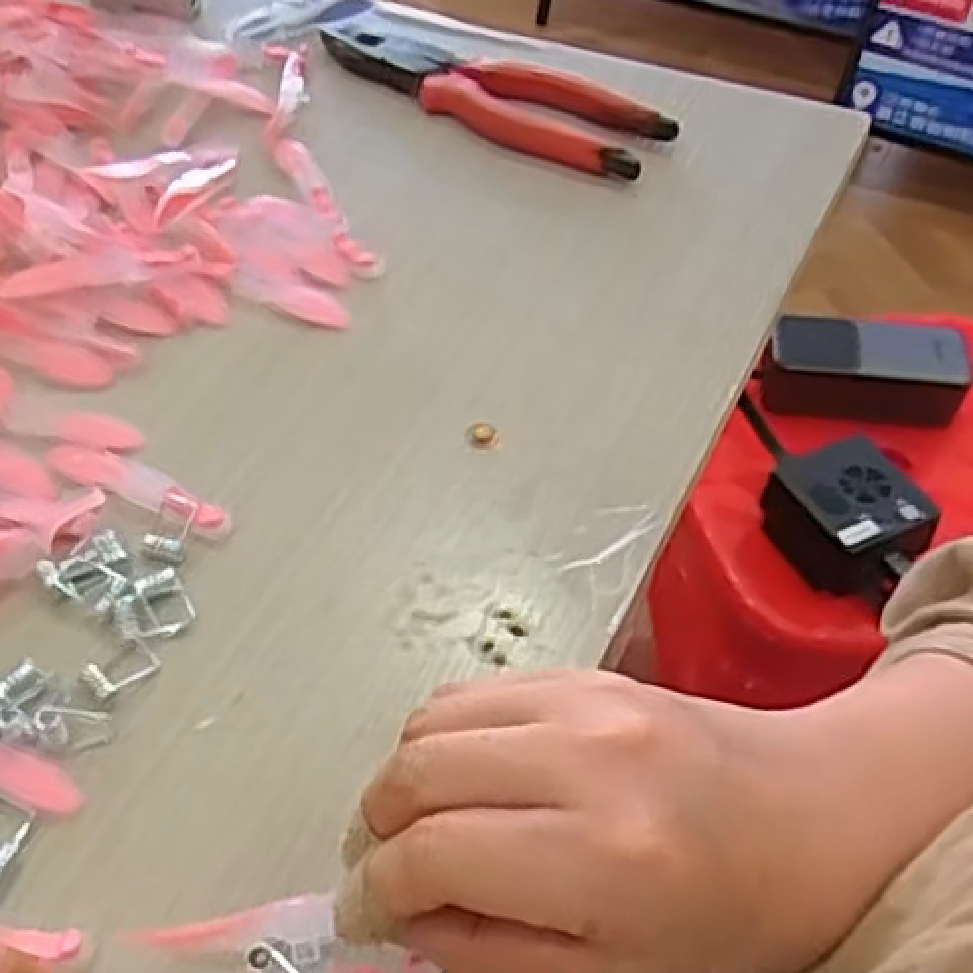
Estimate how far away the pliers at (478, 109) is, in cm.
54.9
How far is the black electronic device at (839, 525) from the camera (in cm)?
68.3
